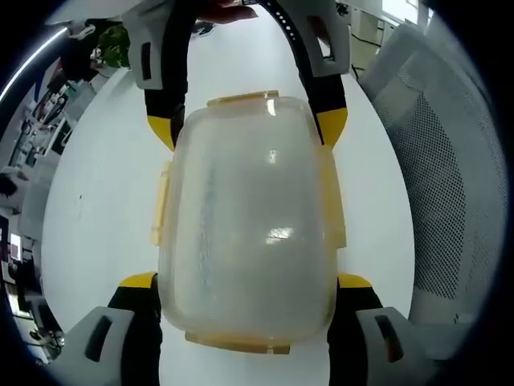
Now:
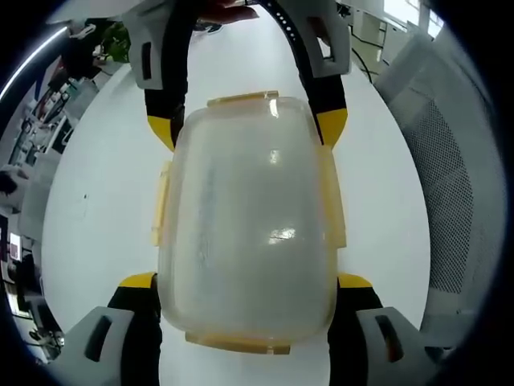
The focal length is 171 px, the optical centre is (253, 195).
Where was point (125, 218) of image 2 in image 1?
[114, 216]
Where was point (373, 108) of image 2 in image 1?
[353, 105]
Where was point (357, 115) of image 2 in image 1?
hidden
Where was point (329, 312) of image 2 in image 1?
on the gripper
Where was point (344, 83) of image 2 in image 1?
hidden
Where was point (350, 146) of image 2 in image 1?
hidden
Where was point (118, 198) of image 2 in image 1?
[108, 198]
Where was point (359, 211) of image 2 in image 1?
hidden
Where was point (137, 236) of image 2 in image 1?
[123, 233]
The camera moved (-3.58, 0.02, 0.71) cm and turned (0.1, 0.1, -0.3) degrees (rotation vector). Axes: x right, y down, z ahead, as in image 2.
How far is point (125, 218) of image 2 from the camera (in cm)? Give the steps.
Match in image 1: (114, 216)
Lens distortion: too large to triangulate
Depth by eye ~ 19.4 cm
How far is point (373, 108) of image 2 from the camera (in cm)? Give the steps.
Match in image 1: (353, 105)
Lens distortion: too large to triangulate
Depth by eye ~ 18.6 cm
